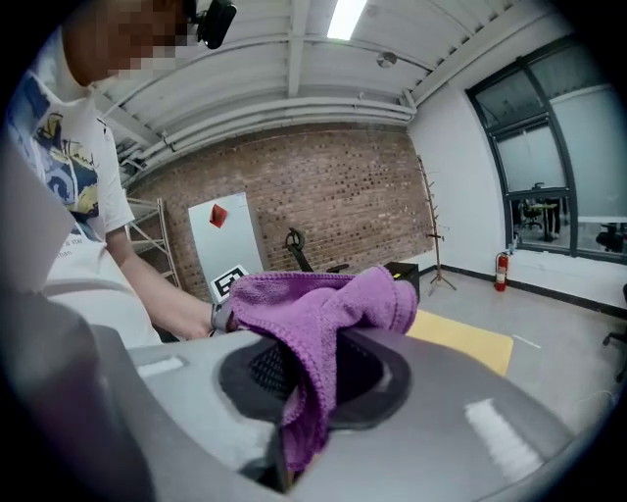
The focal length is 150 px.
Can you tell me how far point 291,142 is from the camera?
1.628 m

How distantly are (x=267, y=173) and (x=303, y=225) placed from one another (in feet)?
2.509

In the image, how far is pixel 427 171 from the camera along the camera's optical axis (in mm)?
1845

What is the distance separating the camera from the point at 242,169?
5.110ft

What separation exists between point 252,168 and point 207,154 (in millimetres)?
674

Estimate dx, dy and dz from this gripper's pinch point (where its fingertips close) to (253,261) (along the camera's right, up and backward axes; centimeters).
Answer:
(-50.3, -5.3, -102.0)

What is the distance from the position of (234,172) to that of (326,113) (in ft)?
4.421

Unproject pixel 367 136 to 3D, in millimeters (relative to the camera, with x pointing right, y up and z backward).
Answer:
(732, 1604, -1785)

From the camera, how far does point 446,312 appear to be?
3.910ft

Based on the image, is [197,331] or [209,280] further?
[209,280]

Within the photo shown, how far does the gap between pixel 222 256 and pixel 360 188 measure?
5.721 feet

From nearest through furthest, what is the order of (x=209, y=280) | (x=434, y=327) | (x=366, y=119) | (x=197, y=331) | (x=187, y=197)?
(x=197, y=331) < (x=434, y=327) < (x=209, y=280) < (x=187, y=197) < (x=366, y=119)

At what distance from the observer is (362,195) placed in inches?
72.86

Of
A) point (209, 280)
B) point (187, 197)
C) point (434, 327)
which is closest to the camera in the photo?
point (434, 327)

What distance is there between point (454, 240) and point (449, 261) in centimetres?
34.6

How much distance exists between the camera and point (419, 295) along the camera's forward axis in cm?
161.1

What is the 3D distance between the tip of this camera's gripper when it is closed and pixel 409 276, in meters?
1.513

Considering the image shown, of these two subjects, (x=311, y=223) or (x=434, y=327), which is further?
(x=311, y=223)

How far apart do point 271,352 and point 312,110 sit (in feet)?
7.011

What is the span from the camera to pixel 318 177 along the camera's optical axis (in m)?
1.734

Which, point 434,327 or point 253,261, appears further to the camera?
point 253,261

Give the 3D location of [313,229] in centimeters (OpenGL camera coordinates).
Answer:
(-3.7, 22.0, -178.8)

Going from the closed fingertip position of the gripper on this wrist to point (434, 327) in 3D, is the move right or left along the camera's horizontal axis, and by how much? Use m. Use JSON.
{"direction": "right", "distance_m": 0.378}

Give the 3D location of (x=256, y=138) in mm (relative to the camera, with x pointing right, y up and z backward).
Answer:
(-767, 1377, -1544)

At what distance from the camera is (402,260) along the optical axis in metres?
2.032

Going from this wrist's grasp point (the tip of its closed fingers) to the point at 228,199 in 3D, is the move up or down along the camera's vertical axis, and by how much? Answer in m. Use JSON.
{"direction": "up", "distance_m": 0.433}

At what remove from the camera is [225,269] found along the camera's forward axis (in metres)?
1.073
